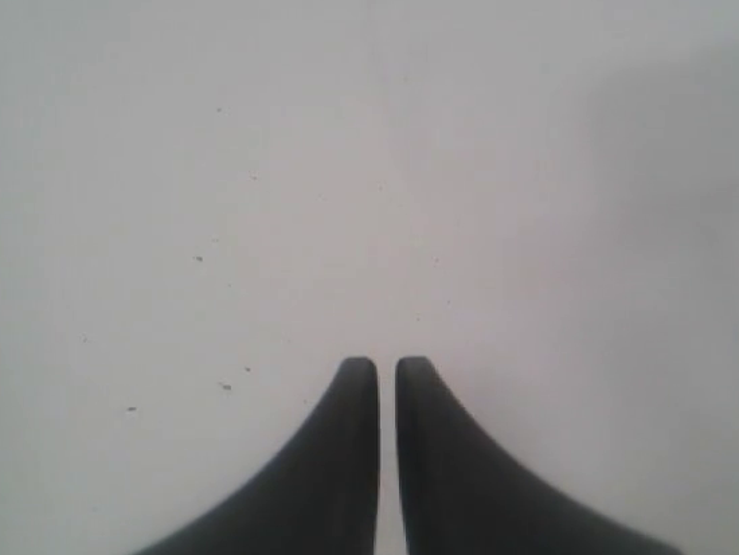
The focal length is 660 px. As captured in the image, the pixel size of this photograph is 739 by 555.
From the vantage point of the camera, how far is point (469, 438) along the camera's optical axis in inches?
3.40

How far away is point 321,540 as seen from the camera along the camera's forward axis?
0.060 meters

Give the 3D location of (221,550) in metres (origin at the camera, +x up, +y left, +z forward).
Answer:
(-0.023, 0.012, 0.057)

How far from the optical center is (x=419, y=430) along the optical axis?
0.089 m

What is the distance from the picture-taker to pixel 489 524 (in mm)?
64

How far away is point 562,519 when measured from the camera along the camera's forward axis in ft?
0.218

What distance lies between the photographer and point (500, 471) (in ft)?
0.255

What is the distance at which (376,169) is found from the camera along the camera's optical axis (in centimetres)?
24.6

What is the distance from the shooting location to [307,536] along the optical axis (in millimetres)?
61

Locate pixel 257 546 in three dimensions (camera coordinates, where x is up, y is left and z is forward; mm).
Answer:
(-23, 10, 59)

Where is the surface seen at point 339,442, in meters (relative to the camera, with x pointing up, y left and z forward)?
(-0.021, 0.004, 0.084)

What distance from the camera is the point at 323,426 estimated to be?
0.289 feet
